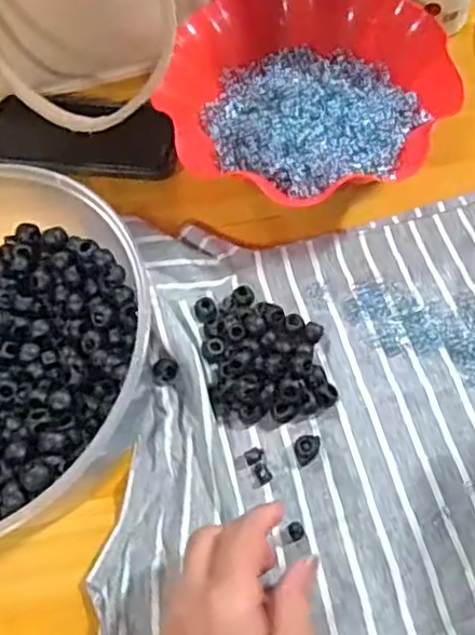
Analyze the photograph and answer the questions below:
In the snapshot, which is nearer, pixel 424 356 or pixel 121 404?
pixel 121 404

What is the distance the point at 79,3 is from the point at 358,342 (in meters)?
0.313

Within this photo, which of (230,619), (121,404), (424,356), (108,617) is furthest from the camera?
(424,356)

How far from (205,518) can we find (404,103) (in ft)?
1.077

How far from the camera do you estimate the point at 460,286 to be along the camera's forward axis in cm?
46.9

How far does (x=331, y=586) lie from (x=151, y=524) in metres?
0.112

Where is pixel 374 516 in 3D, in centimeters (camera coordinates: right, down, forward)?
(8.3, 11.9, 41.5)

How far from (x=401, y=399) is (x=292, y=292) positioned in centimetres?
10.7

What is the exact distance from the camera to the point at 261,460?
0.436 meters

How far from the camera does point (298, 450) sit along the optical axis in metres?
0.431

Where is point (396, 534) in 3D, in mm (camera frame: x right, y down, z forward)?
(95, 127, 409)

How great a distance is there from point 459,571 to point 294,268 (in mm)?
222

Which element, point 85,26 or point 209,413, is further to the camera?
point 85,26

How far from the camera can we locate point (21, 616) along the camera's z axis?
1.380ft

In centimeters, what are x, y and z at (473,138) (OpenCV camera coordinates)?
(19.3, -14.6, 52.5)

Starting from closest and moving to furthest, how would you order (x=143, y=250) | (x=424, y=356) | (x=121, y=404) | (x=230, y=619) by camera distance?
1. (x=230, y=619)
2. (x=121, y=404)
3. (x=424, y=356)
4. (x=143, y=250)

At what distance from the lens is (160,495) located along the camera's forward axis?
43.5cm

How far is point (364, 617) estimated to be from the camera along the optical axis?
1.294 feet

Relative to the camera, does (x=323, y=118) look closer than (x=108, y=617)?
No

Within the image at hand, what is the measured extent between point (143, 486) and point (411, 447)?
0.168 metres

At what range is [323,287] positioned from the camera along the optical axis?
1.581 ft

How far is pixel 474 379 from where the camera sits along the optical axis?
43.9 centimetres

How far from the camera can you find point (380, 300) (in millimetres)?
472
